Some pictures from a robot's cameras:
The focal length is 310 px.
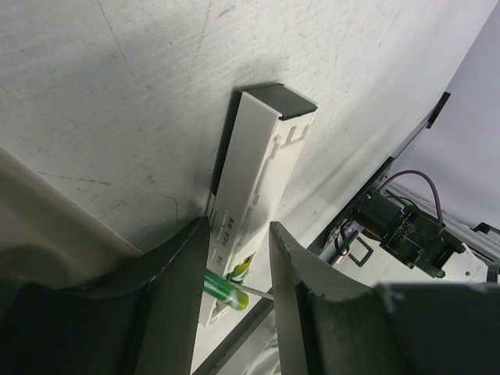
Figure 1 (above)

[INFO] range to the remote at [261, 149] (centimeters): 11.5
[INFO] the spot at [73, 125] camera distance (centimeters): 7.6
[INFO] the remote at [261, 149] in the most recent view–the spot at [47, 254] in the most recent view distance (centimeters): 7.5
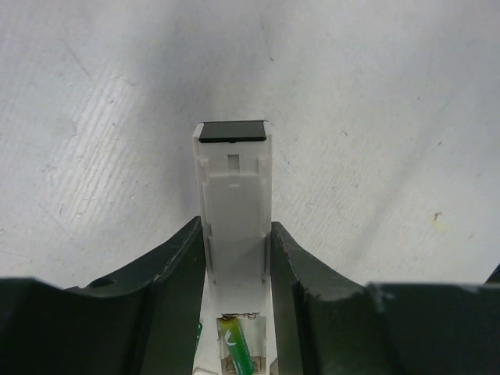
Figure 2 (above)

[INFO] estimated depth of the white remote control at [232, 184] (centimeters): 11.7
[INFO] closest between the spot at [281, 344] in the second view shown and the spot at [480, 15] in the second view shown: spot at [281, 344] in the second view shown
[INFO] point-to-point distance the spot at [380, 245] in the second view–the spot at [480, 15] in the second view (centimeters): 17.1
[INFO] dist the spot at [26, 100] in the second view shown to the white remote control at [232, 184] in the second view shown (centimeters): 11.8
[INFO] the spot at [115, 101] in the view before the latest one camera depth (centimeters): 8.1
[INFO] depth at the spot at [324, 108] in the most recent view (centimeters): 19.3
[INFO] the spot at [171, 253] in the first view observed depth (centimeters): 9.9
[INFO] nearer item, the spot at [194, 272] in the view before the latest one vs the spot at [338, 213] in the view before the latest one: spot at [194, 272] in the view before the latest one
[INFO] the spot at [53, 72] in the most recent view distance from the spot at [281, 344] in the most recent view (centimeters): 16.0
